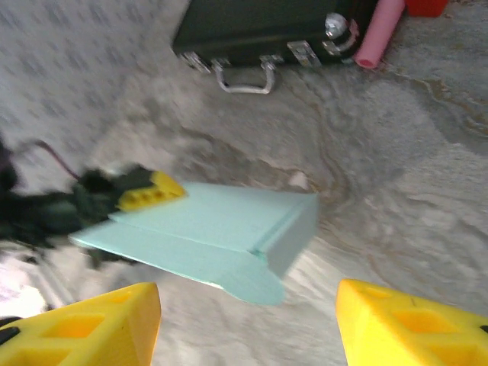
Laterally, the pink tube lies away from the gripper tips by 142mm to the right.
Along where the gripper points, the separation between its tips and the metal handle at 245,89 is 358mm.
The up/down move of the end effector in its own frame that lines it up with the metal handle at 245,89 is 14mm up.
